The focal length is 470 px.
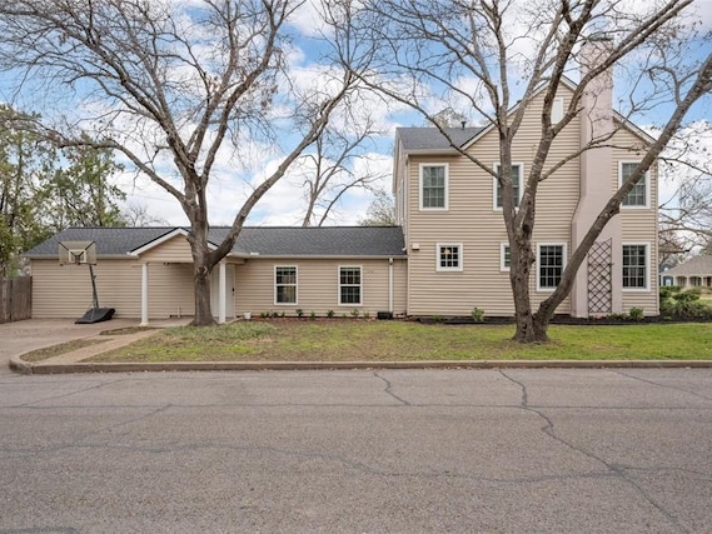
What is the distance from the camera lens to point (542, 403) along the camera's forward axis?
611 cm

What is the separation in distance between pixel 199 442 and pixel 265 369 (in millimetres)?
4130

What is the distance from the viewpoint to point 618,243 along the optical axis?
16504 mm

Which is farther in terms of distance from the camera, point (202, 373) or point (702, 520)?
point (202, 373)

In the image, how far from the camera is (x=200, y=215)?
13848 mm

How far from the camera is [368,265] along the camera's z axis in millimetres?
17990

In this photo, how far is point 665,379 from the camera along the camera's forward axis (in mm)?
7698

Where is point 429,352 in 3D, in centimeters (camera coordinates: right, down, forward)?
(154, 179, 981)

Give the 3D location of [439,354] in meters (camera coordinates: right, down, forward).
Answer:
(1.70, 1.78, 9.49)

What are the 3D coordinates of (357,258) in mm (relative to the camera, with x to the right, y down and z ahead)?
(40, -336, 17837)

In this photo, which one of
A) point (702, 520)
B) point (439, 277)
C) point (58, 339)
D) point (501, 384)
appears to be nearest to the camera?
point (702, 520)

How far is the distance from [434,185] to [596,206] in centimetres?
559

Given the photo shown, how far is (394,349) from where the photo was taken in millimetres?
10208

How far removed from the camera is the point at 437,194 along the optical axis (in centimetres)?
1731

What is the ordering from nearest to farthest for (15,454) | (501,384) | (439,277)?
(15,454) → (501,384) → (439,277)

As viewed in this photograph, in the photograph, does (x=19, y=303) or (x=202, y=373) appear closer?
(x=202, y=373)

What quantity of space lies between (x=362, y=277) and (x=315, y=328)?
4173mm

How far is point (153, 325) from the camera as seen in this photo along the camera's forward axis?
15405 mm

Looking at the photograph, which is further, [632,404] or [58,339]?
[58,339]

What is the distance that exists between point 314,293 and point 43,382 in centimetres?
1108

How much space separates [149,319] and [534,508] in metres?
17.2

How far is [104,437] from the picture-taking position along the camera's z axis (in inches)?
185

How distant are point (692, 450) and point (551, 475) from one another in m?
1.64
